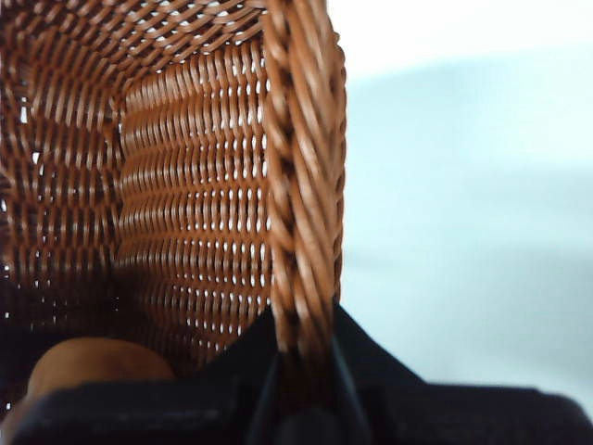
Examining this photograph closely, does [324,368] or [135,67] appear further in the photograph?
[135,67]

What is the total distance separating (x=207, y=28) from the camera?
0.201 metres

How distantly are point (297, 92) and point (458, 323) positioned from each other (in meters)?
0.213

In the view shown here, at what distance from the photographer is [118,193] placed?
0.258 m

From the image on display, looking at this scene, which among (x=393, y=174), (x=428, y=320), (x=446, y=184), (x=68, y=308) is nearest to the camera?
(x=68, y=308)

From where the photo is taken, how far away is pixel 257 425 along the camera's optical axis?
0.257 feet

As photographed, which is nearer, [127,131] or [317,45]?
[317,45]

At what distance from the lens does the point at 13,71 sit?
8.80 inches

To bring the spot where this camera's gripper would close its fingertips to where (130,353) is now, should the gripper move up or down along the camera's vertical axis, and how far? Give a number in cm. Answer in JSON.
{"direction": "down", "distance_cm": 3.1}

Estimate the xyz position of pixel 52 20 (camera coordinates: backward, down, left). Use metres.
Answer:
(-0.214, -0.103, 0.129)

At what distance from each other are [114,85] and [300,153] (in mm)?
194

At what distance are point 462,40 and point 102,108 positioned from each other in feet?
0.872

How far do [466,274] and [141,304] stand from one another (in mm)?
201

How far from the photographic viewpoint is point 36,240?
239mm

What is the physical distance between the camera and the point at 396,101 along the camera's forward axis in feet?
1.114

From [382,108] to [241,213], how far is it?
7.64 inches

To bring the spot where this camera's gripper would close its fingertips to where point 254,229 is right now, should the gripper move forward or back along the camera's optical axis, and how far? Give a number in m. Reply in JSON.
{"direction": "forward", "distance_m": 0.061}

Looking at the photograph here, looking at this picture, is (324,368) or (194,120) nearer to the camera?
(324,368)

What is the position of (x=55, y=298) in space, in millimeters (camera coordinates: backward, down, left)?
(-242, 45, 143)

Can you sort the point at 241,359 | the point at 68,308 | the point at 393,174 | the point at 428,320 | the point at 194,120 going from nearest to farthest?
the point at 241,359, the point at 194,120, the point at 68,308, the point at 428,320, the point at 393,174

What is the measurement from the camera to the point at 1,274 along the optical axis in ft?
0.747

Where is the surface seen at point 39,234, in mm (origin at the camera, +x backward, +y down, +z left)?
(-239, 7, 151)

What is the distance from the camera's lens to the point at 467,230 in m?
0.280

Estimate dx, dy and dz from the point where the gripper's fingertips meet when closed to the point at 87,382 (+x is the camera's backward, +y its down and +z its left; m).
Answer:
(-0.024, 0.035, 0.081)

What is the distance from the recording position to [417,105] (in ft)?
1.079

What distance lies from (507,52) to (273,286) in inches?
11.40

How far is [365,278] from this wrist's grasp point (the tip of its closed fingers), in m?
0.178
